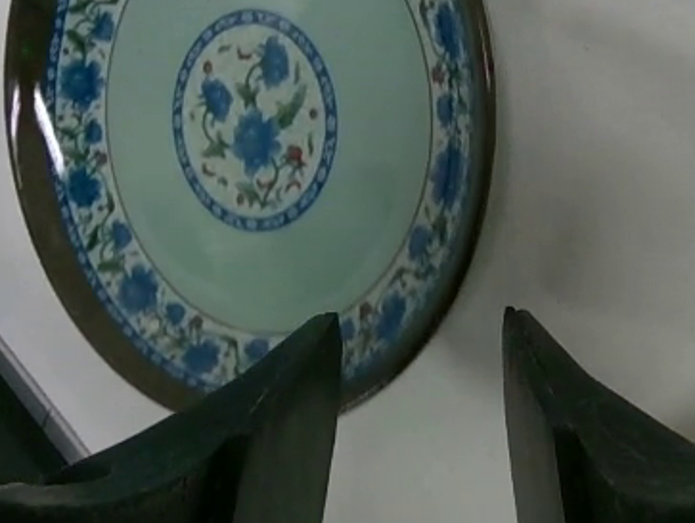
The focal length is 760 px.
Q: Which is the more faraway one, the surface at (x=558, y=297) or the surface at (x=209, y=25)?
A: The surface at (x=209, y=25)
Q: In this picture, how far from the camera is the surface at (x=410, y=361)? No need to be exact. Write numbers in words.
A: Eighteen centimetres
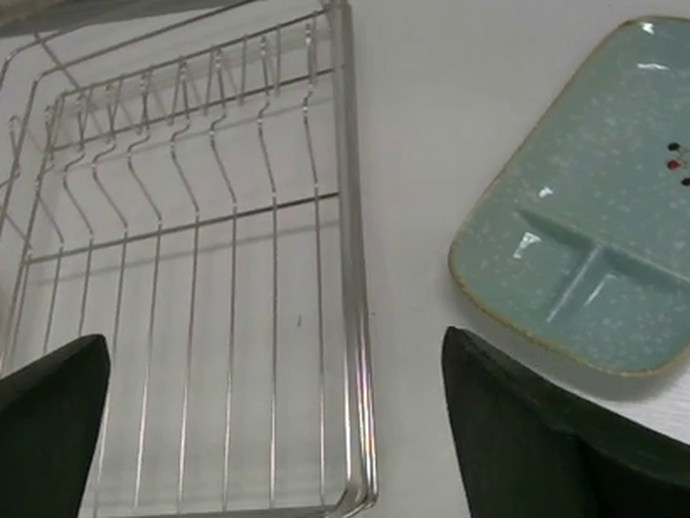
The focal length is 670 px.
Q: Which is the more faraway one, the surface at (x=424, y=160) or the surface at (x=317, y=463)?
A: The surface at (x=424, y=160)
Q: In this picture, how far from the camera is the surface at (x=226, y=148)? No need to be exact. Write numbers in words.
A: Fifty-two centimetres
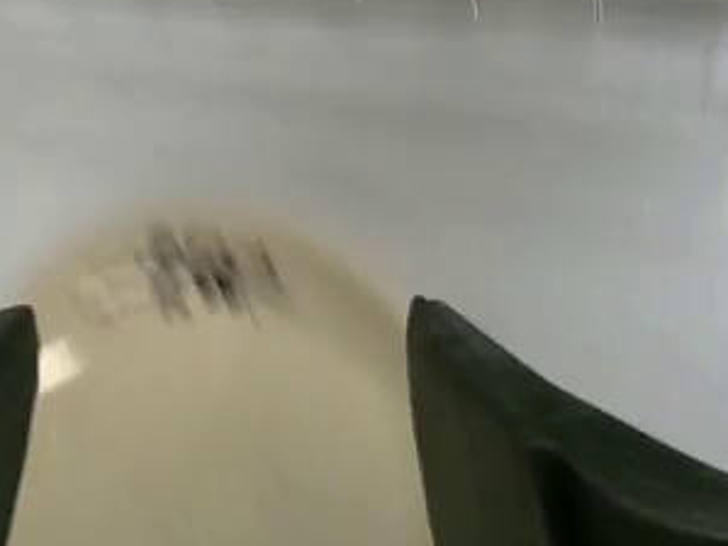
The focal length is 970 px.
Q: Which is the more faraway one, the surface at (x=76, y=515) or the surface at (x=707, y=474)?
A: The surface at (x=76, y=515)
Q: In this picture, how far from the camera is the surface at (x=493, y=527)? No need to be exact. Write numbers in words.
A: Ten centimetres
